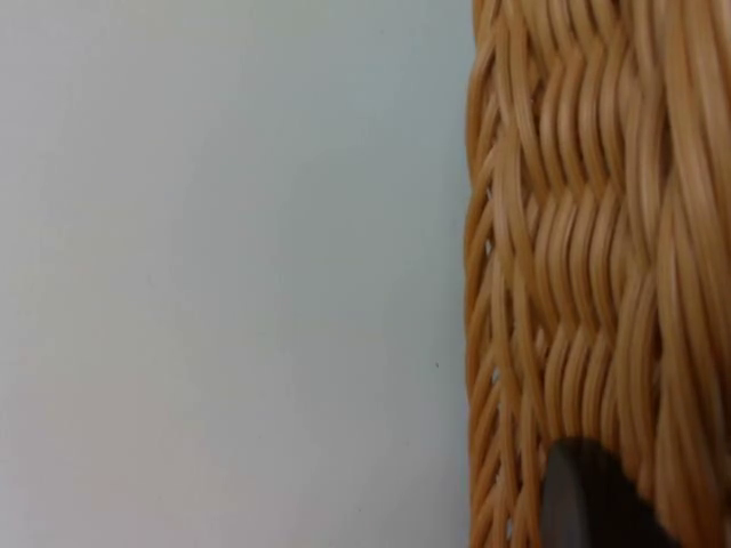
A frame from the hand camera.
Verify: the surface at column 263, row 357 has smaller depth from the camera than the surface at column 460, row 434. yes
how far away is the surface at column 616, row 486 from the camera in this shot
Use centimeters. about 9.9 centimetres
Looking at this photo, what's the depth of the surface at column 178, row 339 (centimeters)? about 22.9 centimetres
